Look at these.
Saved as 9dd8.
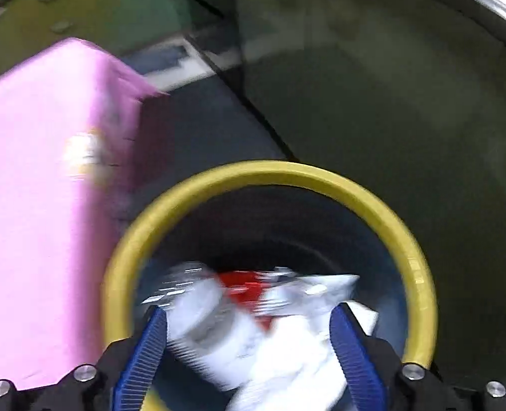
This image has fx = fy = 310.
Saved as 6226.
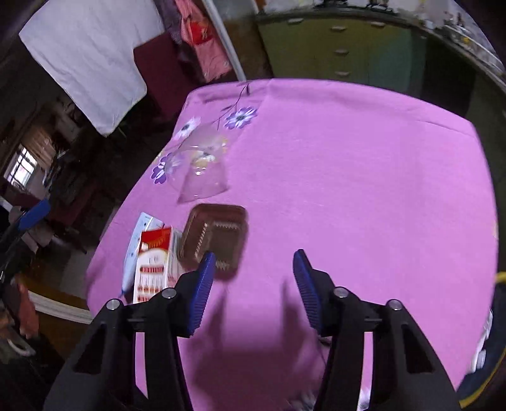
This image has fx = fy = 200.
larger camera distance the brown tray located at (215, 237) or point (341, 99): Point (341, 99)
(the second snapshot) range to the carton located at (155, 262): 183 mm
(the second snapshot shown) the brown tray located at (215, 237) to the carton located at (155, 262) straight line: 73 mm
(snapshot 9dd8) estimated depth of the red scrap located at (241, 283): 291 mm
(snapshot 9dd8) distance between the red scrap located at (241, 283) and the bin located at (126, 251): 121 mm
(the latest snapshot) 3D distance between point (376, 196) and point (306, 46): 1606 mm
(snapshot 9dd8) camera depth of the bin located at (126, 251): 214 mm
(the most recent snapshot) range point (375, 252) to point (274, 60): 1769 mm
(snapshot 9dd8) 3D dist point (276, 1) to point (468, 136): 548 mm
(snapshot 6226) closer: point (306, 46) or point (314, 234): Point (314, 234)
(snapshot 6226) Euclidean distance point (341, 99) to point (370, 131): 78 mm
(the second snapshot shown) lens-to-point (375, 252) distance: 155 mm
